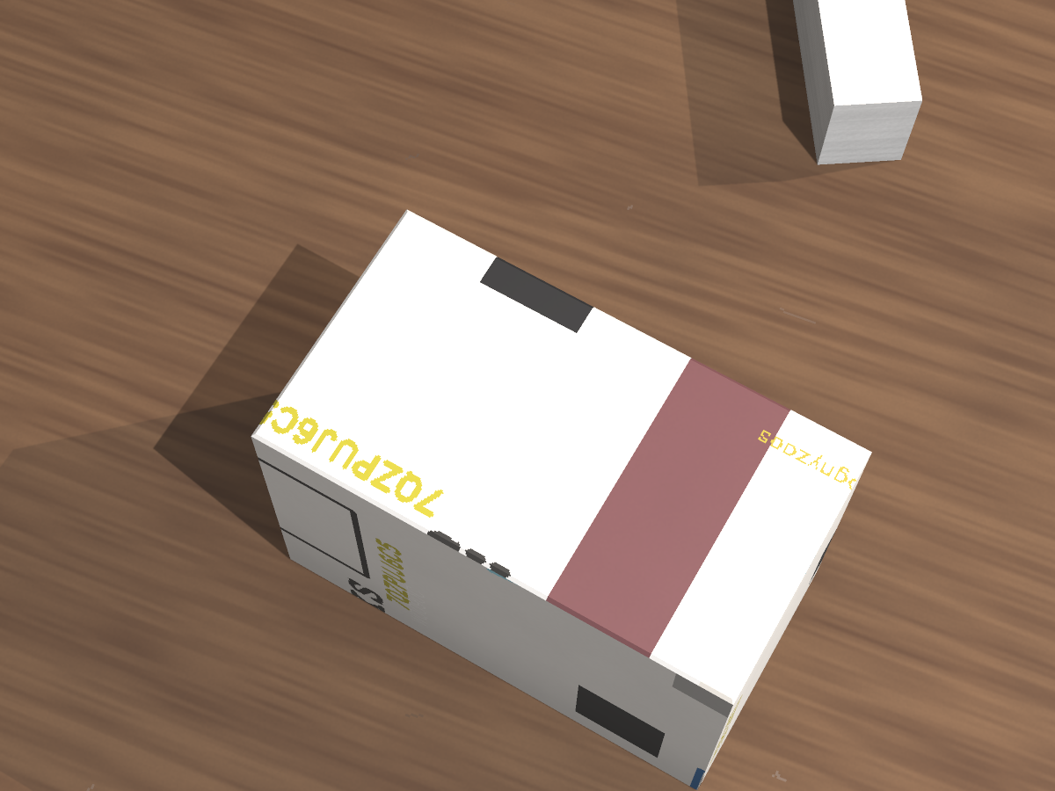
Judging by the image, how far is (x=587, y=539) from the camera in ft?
1.332

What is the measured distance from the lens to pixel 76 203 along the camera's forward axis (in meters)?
0.530

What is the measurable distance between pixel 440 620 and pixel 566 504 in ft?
0.219

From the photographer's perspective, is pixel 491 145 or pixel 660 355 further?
pixel 491 145

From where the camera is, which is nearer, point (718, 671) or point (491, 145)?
point (718, 671)

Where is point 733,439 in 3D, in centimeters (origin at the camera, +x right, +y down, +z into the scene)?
(4.3, 0.9, 41.5)

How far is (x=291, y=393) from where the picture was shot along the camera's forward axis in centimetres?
41.8

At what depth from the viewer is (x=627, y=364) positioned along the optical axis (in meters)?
0.422

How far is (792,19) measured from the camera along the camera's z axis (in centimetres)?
55.5

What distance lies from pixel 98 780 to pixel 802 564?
0.181 m

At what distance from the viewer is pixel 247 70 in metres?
0.547

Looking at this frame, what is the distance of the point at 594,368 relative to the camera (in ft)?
1.382

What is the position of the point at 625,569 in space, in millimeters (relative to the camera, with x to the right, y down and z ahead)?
(20, 36, 403)

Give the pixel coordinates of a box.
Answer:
[553,494]

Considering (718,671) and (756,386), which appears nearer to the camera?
(718,671)

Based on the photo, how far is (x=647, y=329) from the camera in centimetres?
51.7

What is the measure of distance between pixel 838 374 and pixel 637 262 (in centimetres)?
6.1

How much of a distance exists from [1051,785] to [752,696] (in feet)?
0.243
